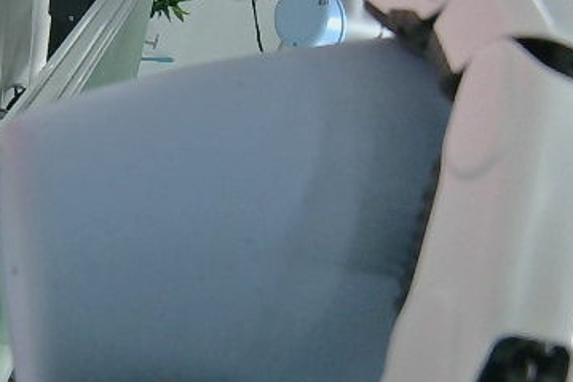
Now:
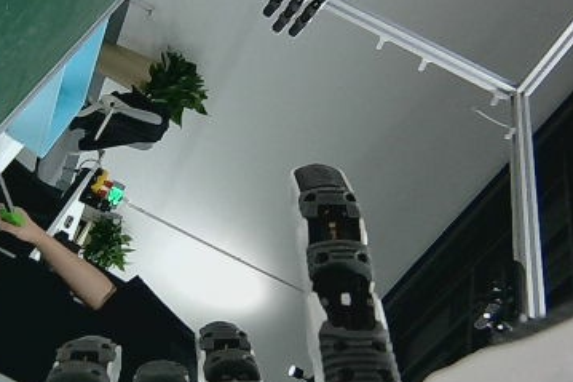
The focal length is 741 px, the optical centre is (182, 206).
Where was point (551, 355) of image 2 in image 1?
moved
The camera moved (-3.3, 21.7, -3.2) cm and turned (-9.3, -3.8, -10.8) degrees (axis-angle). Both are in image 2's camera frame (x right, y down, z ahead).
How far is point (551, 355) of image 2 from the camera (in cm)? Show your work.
Match in image 1: it moved, so can't triangulate
Depth ≈ 11.8 cm
